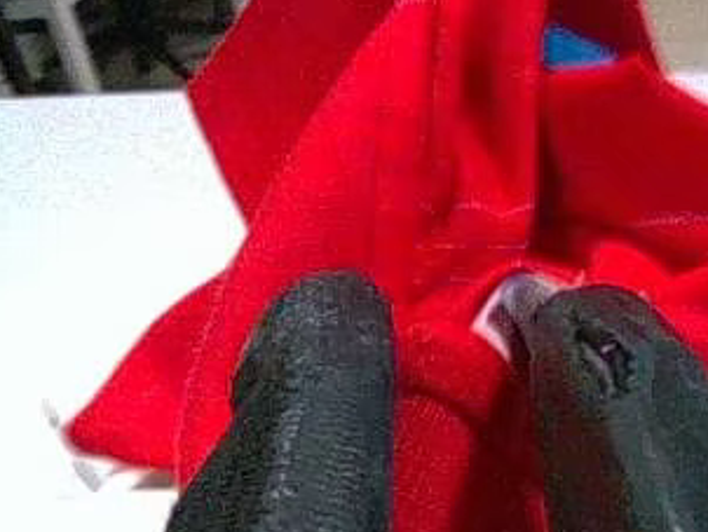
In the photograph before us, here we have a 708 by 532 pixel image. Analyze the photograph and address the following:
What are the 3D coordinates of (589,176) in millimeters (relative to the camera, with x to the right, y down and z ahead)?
(36, -13, 144)

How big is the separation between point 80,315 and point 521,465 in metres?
0.338

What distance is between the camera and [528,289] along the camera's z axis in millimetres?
109

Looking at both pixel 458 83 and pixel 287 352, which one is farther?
pixel 458 83

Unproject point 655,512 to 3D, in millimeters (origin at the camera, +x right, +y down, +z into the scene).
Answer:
(20, 16, 63)

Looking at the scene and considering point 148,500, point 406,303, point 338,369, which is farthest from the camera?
point 148,500

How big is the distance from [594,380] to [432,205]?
0.184 feet

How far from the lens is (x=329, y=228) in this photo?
0.131m

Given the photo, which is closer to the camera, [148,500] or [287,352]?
[287,352]

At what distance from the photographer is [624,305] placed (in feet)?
0.283

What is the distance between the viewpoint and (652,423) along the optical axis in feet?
0.227

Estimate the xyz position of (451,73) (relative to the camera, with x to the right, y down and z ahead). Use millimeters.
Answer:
(14, -27, 134)

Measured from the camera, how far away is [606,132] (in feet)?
0.463

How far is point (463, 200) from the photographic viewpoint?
131 millimetres

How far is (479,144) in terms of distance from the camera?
13.6cm

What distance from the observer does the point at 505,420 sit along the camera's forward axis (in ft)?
0.333

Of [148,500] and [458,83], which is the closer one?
[458,83]

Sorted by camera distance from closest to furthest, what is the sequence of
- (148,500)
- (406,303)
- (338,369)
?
(338,369)
(406,303)
(148,500)

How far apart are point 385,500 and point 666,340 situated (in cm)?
2.9

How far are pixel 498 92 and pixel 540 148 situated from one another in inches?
0.48

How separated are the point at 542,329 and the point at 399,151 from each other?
49mm

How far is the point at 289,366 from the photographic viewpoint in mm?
76
